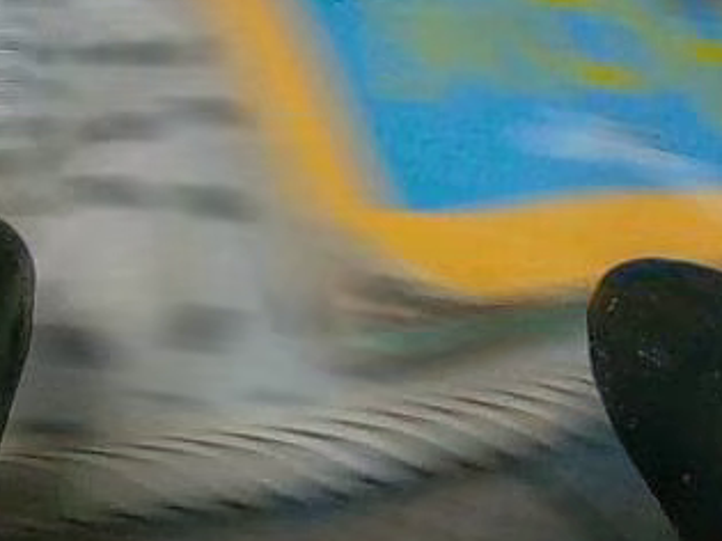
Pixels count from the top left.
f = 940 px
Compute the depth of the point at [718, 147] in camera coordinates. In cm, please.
15.5 cm.
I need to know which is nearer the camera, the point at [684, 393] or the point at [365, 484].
The point at [684, 393].
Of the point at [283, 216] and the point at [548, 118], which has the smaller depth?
The point at [283, 216].
